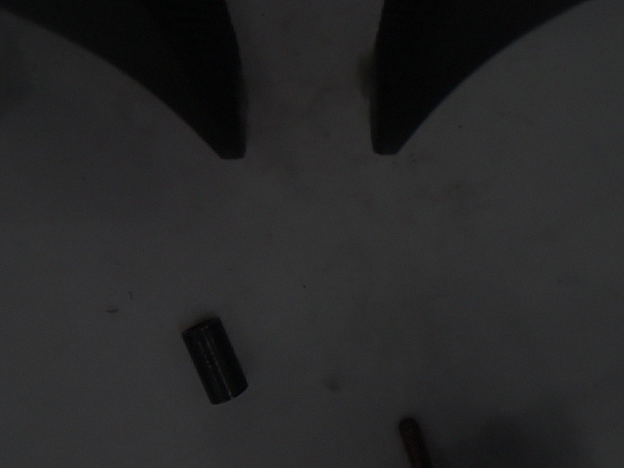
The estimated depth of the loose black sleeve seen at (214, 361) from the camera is twenty centimetres.
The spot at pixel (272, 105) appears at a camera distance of twenty-one centimetres.
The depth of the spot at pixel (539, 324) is twenty-four centimetres.
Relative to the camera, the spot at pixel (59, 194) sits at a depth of twenty centimetres.
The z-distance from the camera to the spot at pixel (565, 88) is twenty-three centimetres.
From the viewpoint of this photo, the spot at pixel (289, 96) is twenty-two centimetres away.
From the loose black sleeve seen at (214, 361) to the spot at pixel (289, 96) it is twelve centimetres.
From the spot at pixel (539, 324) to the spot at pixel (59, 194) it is twenty-three centimetres.
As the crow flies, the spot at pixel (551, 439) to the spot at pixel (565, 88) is seventeen centimetres.
